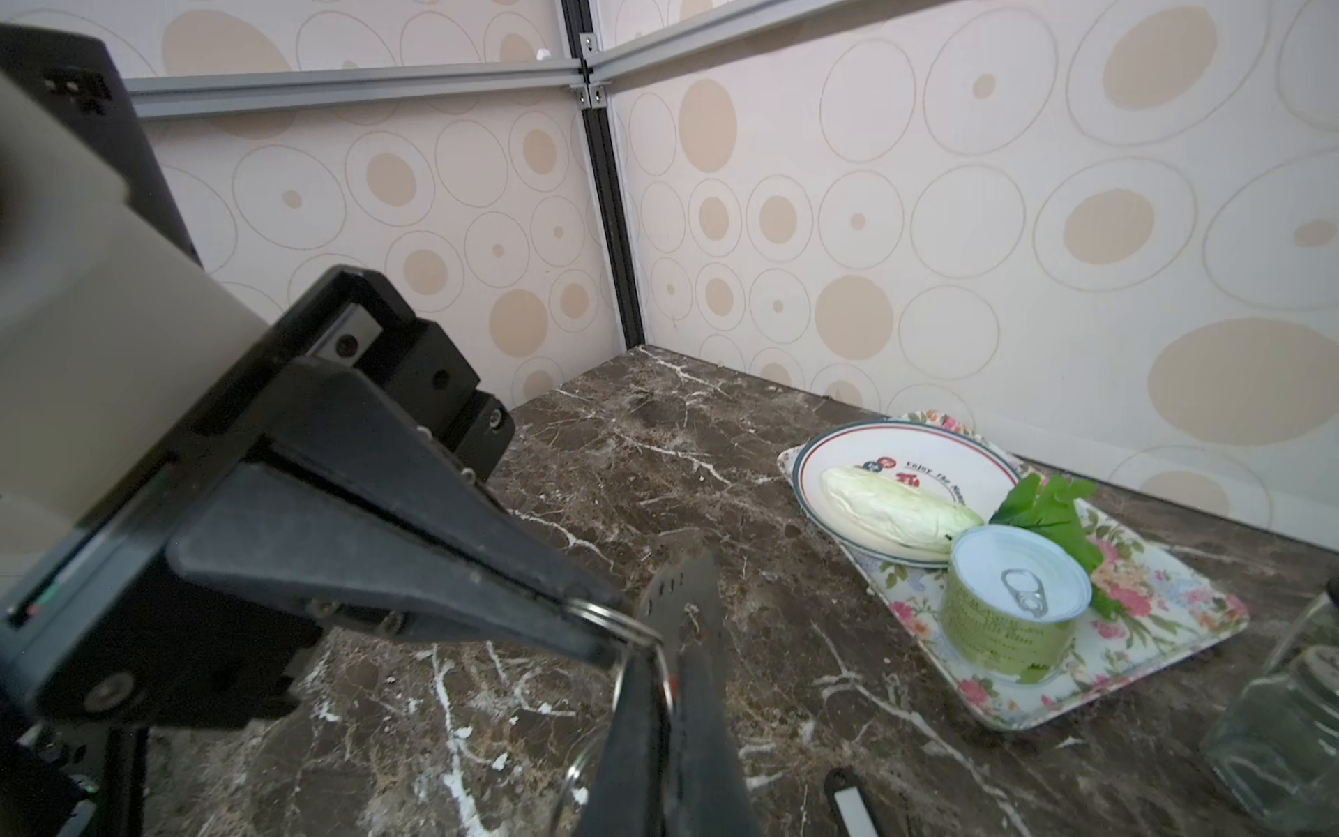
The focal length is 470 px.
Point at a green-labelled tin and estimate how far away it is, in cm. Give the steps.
Position in the image: (1015, 591)
Edge pixels: (984, 667), (1037, 534)
Span in the image = √((1037 - 984)² + (667 - 534)²) = 143 px
True span ≈ 9.1 cm
Distance = focal length · true span / span in the image = 470 · 9.1 / 143 = 29.9 cm
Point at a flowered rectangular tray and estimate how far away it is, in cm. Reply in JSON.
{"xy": [1178, 614], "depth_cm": 32.7}
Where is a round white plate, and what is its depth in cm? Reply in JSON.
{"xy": [909, 451], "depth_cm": 49.8}
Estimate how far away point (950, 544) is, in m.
0.359
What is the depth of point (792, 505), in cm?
47.6
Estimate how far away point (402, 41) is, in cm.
58.2
